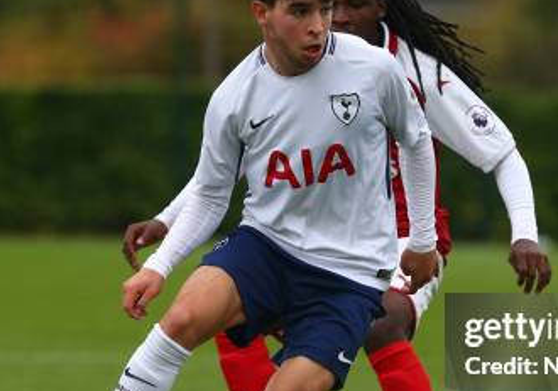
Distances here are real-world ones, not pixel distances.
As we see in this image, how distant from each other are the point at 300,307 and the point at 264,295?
15 cm

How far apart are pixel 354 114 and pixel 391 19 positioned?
200 cm

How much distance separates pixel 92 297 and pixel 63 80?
31340 millimetres

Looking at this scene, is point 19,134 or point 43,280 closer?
point 43,280

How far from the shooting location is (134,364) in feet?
41.7

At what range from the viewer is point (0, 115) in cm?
5730

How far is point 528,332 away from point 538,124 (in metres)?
42.8

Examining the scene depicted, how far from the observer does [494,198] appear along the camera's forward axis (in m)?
56.6

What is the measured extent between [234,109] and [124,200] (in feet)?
145

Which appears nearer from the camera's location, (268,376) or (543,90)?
(268,376)

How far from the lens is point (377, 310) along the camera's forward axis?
13315mm

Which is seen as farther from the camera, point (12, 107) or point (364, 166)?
point (12, 107)

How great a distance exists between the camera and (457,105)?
565 inches

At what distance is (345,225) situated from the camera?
42.8ft

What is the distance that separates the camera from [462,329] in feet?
49.2

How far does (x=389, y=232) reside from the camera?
13253mm

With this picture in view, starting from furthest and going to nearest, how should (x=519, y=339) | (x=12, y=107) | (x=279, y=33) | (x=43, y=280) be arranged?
(x=12, y=107), (x=43, y=280), (x=519, y=339), (x=279, y=33)

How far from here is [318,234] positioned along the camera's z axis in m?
13.0

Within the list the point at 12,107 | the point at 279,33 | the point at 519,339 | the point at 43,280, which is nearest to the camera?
the point at 279,33

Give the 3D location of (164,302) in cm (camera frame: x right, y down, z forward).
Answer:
(-100, 93, 3605)

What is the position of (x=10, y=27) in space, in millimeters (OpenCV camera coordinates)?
(-4638, -2897, 71613)

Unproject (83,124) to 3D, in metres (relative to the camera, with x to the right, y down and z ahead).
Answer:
(-2.72, -0.99, 57.53)

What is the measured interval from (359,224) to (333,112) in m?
0.44
